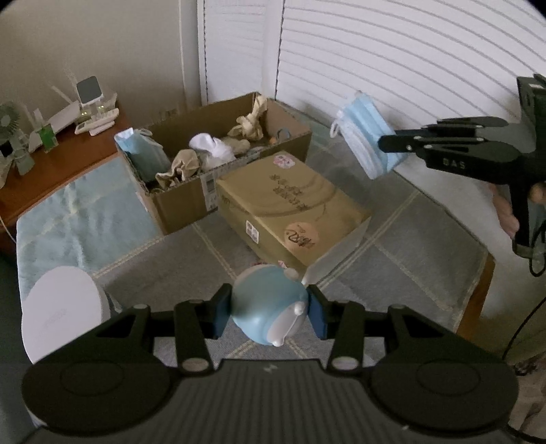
Question: Okay, pixel x=121, y=82 versus pixel x=152, y=211: which one's closer to the camera?
Answer: pixel x=152, y=211

Question: Find the depth of pixel x=456, y=191. Measure in meters. Leave out the unit.
Answer: 0.310

Question: How far would I have to move to get from pixel x=462, y=151 to pixel x=152, y=211 in a straight line? Measure in meters. Leave out the unit.
Answer: 0.290

